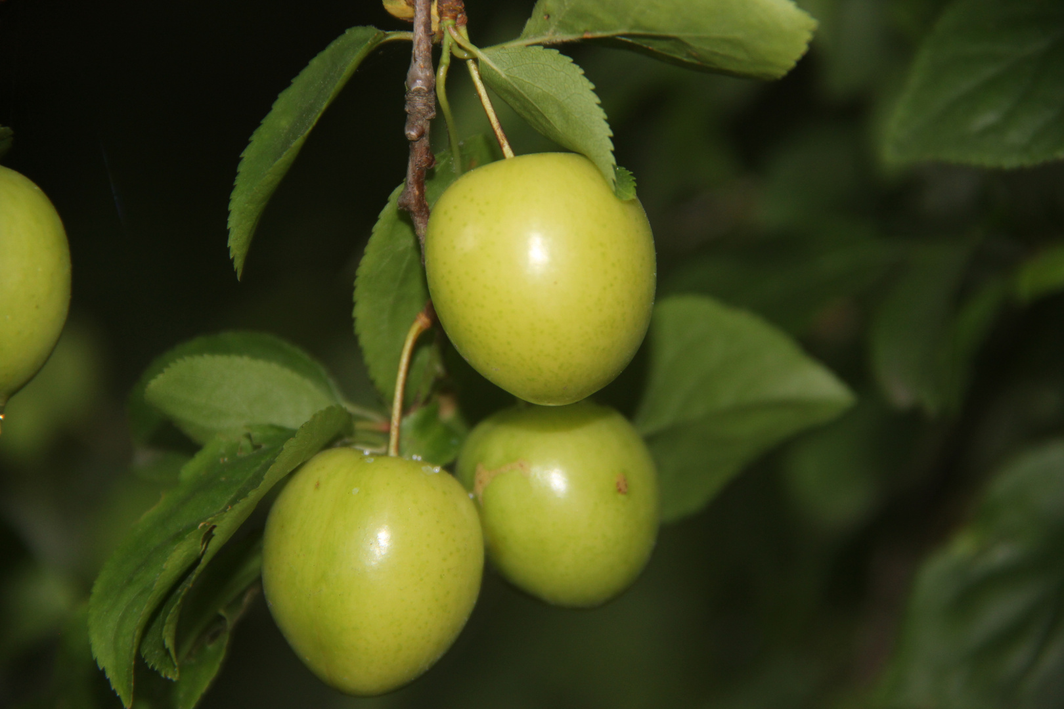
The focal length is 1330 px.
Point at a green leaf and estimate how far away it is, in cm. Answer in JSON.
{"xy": [399, 272], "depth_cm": 18.5}
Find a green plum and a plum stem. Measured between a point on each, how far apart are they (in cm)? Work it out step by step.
Green plum: at (542, 274), depth ≈ 16.3 cm
Plum stem: at (404, 370), depth ≈ 18.6 cm
Gap in the image plane ≈ 2.3 cm
Depth gap = 18.6 - 16.3 = 2.3 cm
Distance = sqrt(gap in the image plane^2 + depth gap^2) = sqrt(2.3^2 + 2.3^2) = 3.3 cm
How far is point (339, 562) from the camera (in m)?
0.17
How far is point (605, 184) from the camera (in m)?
0.17
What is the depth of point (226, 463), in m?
0.18
